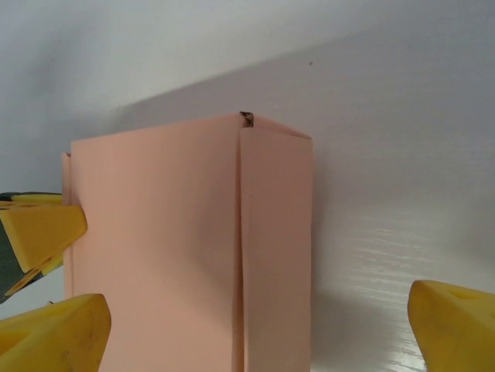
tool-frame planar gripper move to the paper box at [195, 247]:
2 centimeters left, then 1 centimeter up
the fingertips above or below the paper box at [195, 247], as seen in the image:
below
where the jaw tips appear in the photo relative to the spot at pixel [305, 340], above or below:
above
